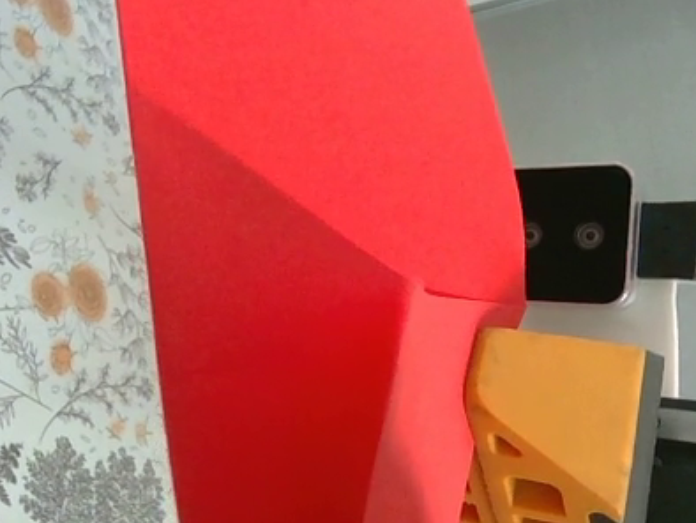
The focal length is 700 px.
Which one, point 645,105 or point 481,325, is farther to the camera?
point 645,105

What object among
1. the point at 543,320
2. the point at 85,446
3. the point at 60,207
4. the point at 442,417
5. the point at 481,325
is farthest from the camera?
the point at 60,207

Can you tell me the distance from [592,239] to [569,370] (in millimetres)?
93

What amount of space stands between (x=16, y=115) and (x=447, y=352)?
0.40 metres

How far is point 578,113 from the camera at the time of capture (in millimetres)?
711

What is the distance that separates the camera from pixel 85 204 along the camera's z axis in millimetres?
477

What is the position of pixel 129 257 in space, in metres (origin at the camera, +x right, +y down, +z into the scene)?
(-0.162, -0.003, 0.518)

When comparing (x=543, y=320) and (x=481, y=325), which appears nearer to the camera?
(x=481, y=325)

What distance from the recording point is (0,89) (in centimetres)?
41.8

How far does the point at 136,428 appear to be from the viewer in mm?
474

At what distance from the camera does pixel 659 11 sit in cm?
70.9

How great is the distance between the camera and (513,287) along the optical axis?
124mm

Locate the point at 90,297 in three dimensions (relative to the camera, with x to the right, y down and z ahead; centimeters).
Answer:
(-17.0, 2.4, 45.8)

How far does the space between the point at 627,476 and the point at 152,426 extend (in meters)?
0.43

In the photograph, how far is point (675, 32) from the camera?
702mm

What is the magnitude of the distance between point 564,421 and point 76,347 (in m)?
0.38

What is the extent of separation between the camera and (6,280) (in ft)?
1.26
